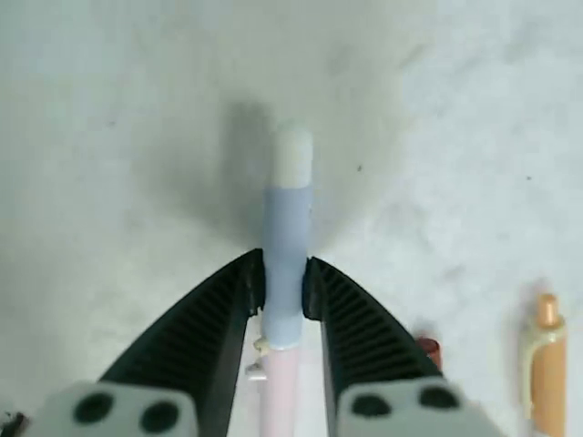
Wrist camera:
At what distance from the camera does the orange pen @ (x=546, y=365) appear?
15 cm.
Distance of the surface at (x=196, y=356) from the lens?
9 cm.
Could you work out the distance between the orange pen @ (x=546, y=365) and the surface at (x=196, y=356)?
13 cm.
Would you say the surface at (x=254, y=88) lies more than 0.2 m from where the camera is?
No.
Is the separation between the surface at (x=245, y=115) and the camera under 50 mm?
No.
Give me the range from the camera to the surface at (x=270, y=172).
12 cm.
